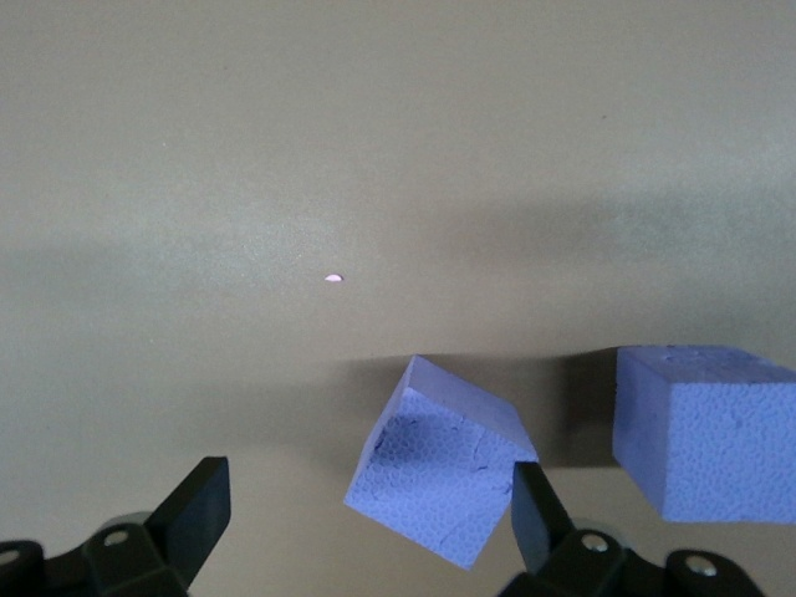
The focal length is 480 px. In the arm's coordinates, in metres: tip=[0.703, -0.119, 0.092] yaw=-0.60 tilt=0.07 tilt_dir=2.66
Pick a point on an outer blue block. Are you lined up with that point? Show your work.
Outer blue block: at (445, 442)
Where the gripper would land: (383, 446)
Error right in the image ≈ 0.026 m
Error up in the image ≈ 0.002 m
Image right, in the arm's axes = (cos(yaw), sin(yaw)) = (cos(-0.60), sin(-0.60)) = (0.825, -0.565)
Image up, in the arm's axes = (-sin(yaw), cos(yaw)) = (0.565, 0.825)
Move = error right × image right + error up × image up = 0.026 × (0.825, -0.565) + 0.002 × (0.565, 0.825) = (0.023, -0.013) m
New position = tip + move = (0.703, -0.119) + (0.023, -0.013) = (0.726, -0.132) m
Distance to move = √(0.023² + (-0.013)²) = 0.026 m
Lined up (within 0.02 m)? 0.026 ≥ 0.02, so no
